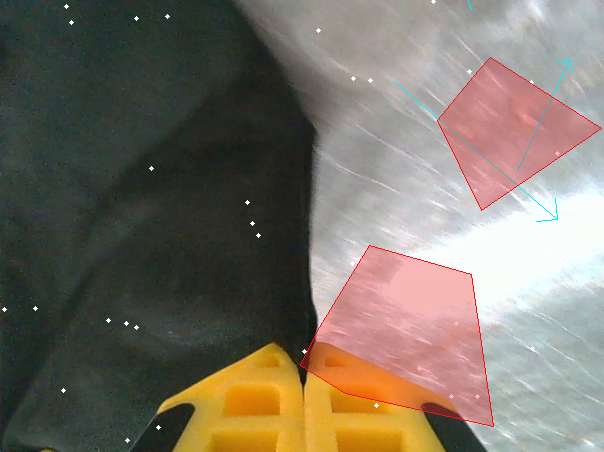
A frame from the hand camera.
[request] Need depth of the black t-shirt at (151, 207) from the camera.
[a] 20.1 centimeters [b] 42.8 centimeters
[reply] [a]
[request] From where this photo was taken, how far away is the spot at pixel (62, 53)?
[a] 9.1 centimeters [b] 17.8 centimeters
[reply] [b]
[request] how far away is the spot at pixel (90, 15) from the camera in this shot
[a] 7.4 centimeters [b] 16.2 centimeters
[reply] [b]
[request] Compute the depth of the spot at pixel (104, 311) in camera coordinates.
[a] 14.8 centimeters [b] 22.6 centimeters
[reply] [b]
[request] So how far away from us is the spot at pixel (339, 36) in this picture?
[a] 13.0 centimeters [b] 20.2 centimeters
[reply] [a]
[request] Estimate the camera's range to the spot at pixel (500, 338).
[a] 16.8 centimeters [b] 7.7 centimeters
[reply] [a]
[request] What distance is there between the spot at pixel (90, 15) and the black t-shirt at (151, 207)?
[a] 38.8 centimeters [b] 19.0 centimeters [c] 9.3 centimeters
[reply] [c]
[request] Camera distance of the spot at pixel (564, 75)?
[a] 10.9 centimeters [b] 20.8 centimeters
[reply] [a]
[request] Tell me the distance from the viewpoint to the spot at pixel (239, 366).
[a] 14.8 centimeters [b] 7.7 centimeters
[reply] [b]
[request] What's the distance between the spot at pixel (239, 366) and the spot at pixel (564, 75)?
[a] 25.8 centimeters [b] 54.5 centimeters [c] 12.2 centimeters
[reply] [c]
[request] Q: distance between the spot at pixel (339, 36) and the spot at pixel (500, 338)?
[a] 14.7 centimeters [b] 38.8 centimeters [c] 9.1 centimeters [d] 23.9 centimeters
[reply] [a]
